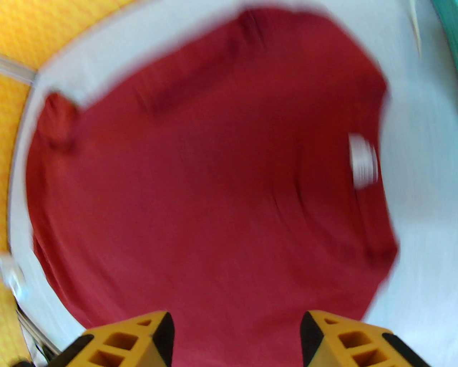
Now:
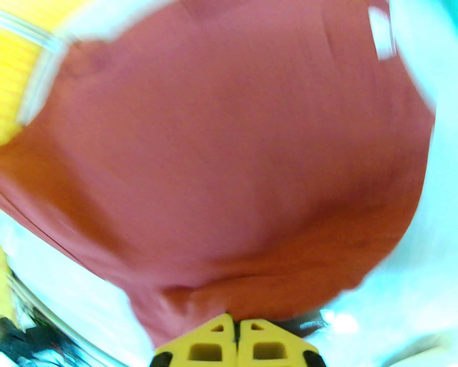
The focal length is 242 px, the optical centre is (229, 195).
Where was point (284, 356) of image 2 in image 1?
on the gripper
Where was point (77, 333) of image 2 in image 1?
out of view
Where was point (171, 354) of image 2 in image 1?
on the gripper
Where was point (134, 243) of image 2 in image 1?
hidden
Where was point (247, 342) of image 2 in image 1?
on the gripper
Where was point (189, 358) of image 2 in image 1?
on the gripper
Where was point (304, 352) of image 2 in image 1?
on the gripper
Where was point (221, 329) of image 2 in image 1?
on the gripper
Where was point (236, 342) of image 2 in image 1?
on the gripper
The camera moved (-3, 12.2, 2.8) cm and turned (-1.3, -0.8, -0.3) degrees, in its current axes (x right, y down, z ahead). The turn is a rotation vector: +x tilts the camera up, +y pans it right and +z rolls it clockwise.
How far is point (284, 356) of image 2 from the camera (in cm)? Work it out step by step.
Same point in image 1: it moves with the camera, so can't triangulate
Depth by eye ≈ 6.3 cm
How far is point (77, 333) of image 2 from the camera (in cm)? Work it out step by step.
Same point in image 1: out of view, so can't triangulate
Depth by eye ≈ 25.0 cm
